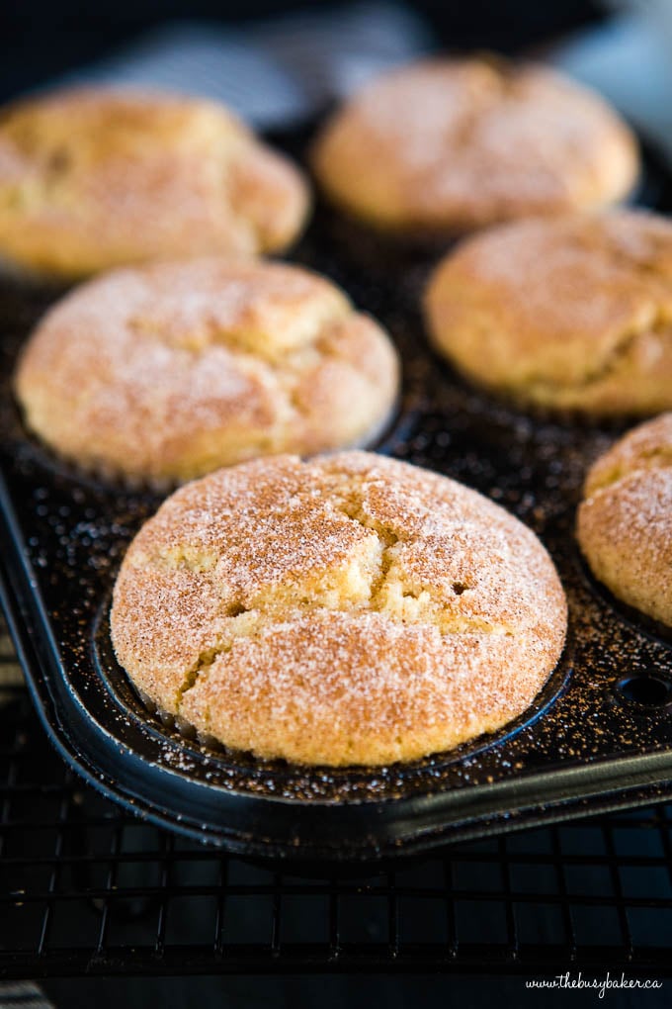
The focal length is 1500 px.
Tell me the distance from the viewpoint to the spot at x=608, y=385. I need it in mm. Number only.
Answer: 320
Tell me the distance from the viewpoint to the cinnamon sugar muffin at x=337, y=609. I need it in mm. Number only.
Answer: 253
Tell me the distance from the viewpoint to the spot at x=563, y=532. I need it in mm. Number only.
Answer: 292
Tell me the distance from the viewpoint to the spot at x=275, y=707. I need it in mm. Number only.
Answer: 241
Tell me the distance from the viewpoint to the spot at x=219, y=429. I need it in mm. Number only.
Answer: 303
